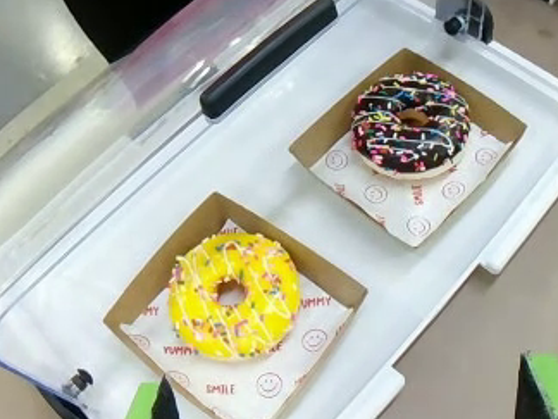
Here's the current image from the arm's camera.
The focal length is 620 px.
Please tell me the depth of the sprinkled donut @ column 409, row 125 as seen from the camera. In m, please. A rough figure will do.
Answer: 0.47
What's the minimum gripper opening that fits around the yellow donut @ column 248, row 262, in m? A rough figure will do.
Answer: 0.09
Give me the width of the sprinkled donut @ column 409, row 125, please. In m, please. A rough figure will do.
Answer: 0.09
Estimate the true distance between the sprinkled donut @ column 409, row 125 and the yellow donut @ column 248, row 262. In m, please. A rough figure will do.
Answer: 0.16
